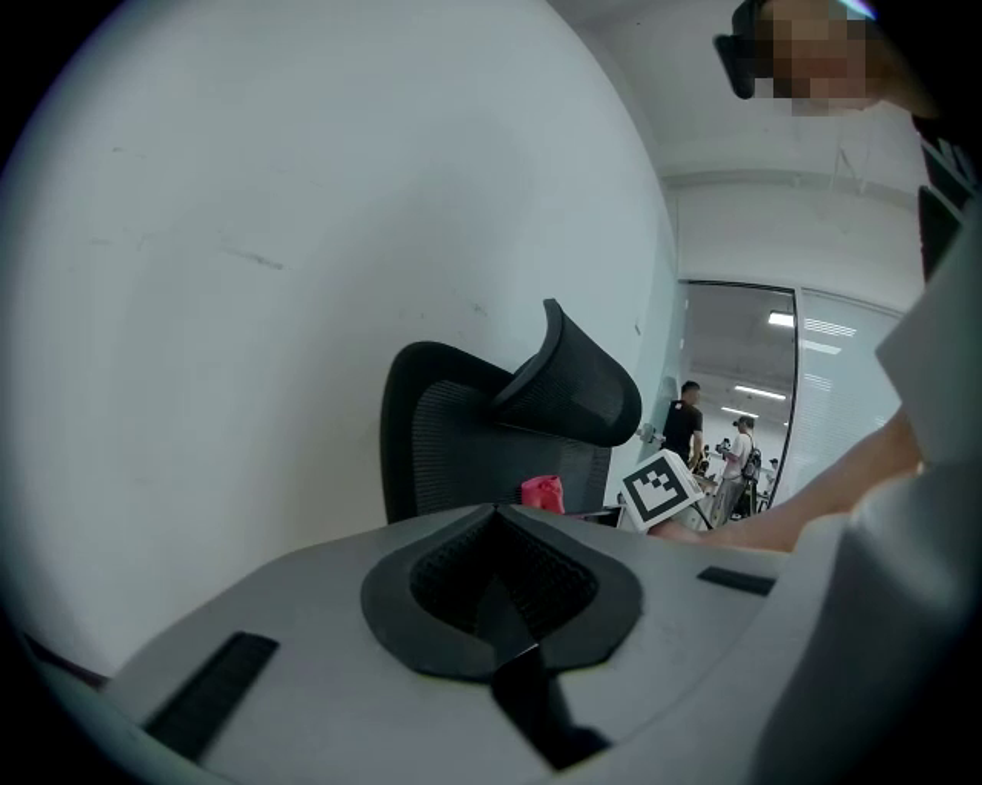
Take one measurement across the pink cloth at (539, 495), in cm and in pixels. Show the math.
Actual span ≈ 5.9 cm
Edges: (520, 495), (562, 495)
Span in the image = 562 - 520 = 42 px
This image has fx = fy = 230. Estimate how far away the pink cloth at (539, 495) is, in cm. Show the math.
Distance from the camera = focal length * actual span / span in the image = 230 * 5.9 / 42 = 32.3 cm
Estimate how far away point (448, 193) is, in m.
0.275
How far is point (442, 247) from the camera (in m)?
0.289
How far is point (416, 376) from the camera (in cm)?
22.1
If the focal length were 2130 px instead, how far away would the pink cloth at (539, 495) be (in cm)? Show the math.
Distance from the camera = focal length * actual span / span in the image = 2130 * 5.9 / 42 = 299.2 cm
